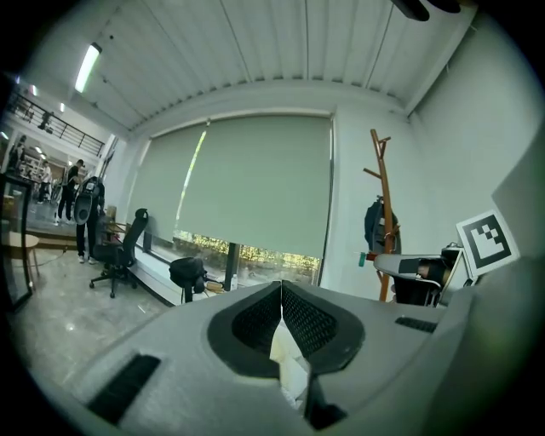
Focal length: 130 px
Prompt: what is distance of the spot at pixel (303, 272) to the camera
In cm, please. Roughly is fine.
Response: Somewhere near 122 cm.

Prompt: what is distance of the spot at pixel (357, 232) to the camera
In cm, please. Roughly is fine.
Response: Somewhere near 91 cm.

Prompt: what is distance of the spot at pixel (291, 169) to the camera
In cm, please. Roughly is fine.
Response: Somewhere near 123 cm.

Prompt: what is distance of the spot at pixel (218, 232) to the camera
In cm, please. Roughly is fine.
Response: Somewhere near 123 cm.

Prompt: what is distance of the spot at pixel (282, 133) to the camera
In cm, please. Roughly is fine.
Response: Somewhere near 130 cm.

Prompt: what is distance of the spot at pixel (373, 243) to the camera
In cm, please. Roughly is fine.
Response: Somewhere near 50 cm.

